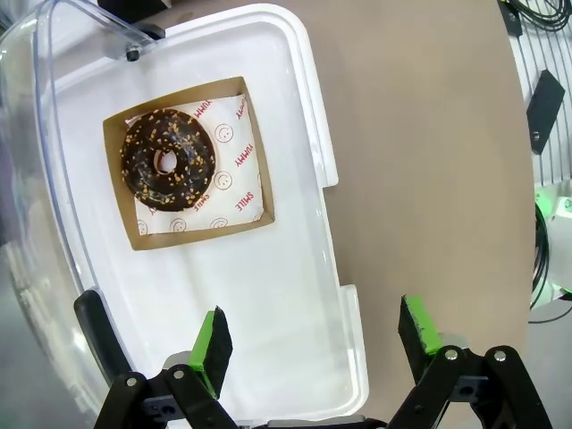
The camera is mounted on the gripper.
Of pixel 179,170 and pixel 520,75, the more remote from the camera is pixel 520,75.
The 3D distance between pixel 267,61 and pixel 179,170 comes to 12.8cm.
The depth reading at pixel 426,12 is 27.0cm.
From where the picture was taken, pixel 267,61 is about 27.3cm away.
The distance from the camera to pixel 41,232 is 30.1cm.
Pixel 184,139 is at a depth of 26.4cm.
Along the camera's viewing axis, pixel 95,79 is 27.3cm out.
